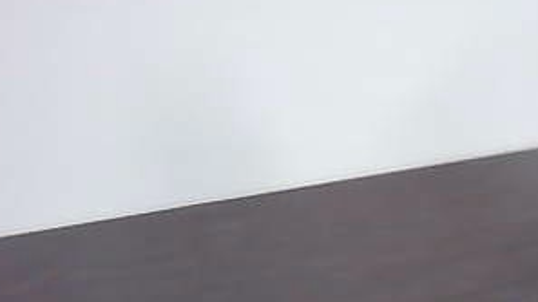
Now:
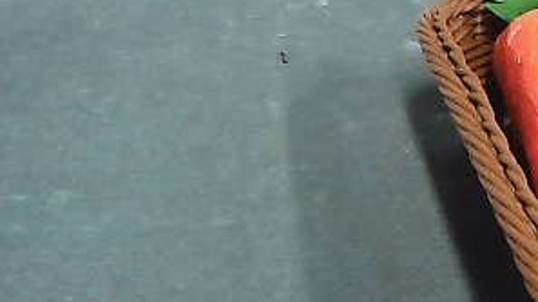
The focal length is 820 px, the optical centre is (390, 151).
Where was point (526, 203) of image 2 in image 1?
out of view
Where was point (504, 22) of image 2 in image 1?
out of view
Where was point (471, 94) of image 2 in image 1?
out of view
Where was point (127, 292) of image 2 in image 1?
out of view
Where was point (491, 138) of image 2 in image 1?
out of view
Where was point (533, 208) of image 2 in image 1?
out of view
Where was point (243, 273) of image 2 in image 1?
out of view
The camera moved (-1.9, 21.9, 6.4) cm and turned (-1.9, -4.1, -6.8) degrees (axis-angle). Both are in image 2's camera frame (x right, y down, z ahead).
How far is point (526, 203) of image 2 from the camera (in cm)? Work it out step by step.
Same point in image 1: out of view, so can't triangulate
Estimated depth ≈ 25.3 cm
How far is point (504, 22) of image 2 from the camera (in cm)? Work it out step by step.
Same point in image 1: out of view, so can't triangulate
Estimated depth ≈ 38.7 cm
